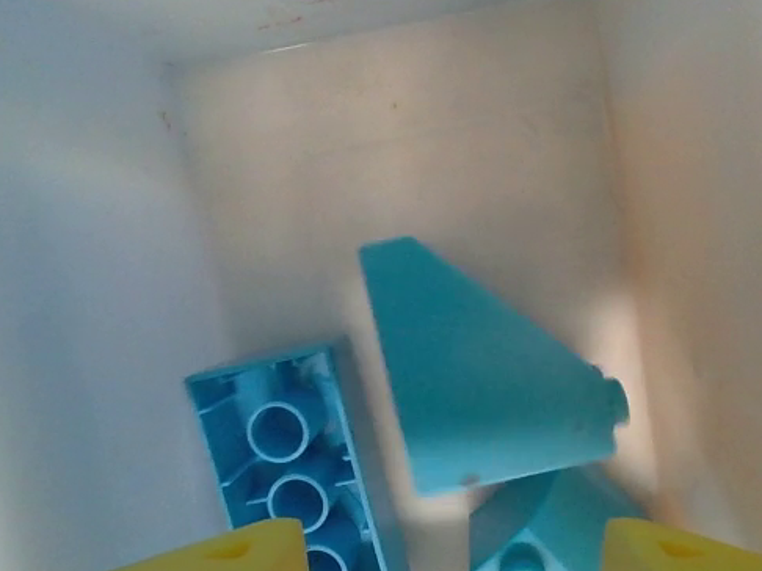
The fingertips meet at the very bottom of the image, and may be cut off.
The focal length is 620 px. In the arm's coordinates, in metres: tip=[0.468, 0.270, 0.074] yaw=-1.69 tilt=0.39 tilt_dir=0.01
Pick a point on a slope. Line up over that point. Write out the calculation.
Slope: pixel (482, 370)
Where the gripper would land: (458, 503)
Offset right in the picture: about 0.004 m
Offset up in the picture: about 0.024 m
Picture right, in the arm's axes = (cos(yaw), sin(yaw)) = (cos(-1.69), sin(-1.69)) = (-0.119, -0.993)
Picture up, in the arm's axes = (-sin(yaw), cos(yaw)) = (0.993, -0.119)
Move = offset right * picture right + offset up * picture up = 0.004 * (-0.119, -0.993) + 0.024 * (0.993, -0.119) = (0.023, -0.007) m
New position = tip + move = (0.468, 0.270) + (0.023, -0.007) = (0.491, 0.263) m
Distance to move = sqrt(0.023^2 + (-0.007)^2) = 0.024 m
Lined up to begin with (within 0.02 m)? 0.024 >= 0.02, so no
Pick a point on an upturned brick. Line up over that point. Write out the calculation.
Upturned brick: pixel (298, 488)
Where the gripper would land: (458, 503)
Offset right in the picture: about -0.035 m
Offset up in the picture: about -0.003 m
Picture right, in the arm's axes = (cos(yaw), sin(yaw)) = (cos(-1.69), sin(-1.69)) = (-0.119, -0.993)
Picture up, in the arm's axes = (-sin(yaw), cos(yaw)) = (0.993, -0.119)
Move = offset right * picture right + offset up * picture up = -0.035 * (-0.119, -0.993) + (-0.003) * (0.993, -0.119) = (0.001, 0.035) m
New position = tip + move = (0.468, 0.270) + (0.001, 0.035) = (0.469, 0.305) m
Distance to move = sqrt(0.001^2 + 0.035^2) = 0.035 m
Lined up to begin with (within 0.02 m)? 0.035 >= 0.02, so no
